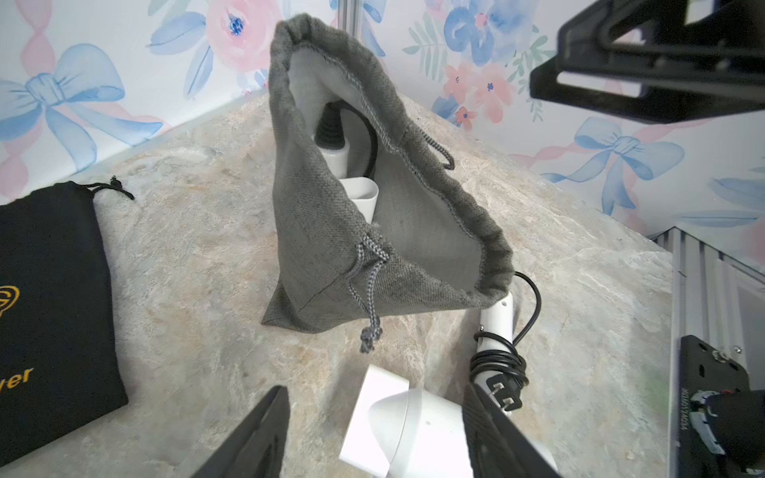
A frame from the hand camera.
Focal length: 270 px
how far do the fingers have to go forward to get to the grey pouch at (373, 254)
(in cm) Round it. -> 5 cm
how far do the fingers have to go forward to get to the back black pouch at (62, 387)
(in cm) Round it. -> 9 cm
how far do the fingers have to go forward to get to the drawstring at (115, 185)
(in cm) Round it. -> 26 cm
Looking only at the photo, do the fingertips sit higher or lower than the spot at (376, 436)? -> Higher
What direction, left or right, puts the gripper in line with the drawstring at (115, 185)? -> Left
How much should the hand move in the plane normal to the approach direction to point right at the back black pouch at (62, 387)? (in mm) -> Left by 263 mm and down by 112 mm
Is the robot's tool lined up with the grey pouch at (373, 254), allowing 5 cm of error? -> Yes
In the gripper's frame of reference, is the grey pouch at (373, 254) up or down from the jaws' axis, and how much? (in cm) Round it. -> Up by 3 cm
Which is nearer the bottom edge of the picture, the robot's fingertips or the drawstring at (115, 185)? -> The robot's fingertips
